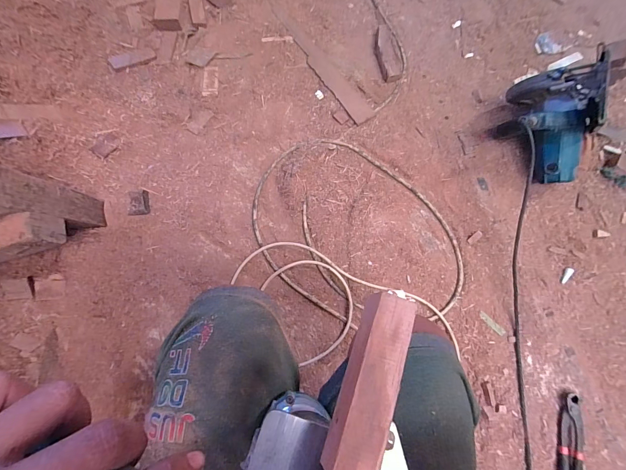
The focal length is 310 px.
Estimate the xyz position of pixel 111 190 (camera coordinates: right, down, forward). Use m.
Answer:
(-0.448, -0.098, 0.695)

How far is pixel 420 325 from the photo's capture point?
31.4 centimetres

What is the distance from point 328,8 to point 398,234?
706mm

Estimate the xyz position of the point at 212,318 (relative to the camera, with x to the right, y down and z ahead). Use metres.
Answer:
(-0.106, 0.088, 0.330)

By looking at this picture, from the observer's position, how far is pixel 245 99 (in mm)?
814

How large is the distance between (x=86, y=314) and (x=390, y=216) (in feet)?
2.29

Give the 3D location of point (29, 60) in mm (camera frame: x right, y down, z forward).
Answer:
(-632, -390, 698)

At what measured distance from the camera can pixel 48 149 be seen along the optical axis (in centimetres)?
66.2

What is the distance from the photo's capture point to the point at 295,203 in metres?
0.71

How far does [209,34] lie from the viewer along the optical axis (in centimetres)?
88.6

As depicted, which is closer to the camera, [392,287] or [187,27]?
[392,287]

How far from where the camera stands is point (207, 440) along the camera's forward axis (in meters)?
0.30

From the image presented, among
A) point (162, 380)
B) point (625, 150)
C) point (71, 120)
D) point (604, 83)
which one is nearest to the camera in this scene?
point (162, 380)

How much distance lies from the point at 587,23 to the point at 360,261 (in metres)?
1.02

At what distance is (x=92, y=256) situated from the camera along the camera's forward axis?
670 millimetres

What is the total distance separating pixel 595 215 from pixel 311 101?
29.41 inches

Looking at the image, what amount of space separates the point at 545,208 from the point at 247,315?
763mm

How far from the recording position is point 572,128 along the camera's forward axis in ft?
2.19

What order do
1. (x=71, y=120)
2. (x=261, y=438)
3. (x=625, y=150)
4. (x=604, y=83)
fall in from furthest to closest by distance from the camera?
(x=625, y=150) → (x=71, y=120) → (x=604, y=83) → (x=261, y=438)

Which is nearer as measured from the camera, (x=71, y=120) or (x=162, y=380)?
(x=162, y=380)

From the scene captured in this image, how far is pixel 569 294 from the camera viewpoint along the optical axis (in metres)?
0.69

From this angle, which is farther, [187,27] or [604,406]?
[187,27]

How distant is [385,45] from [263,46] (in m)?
0.34
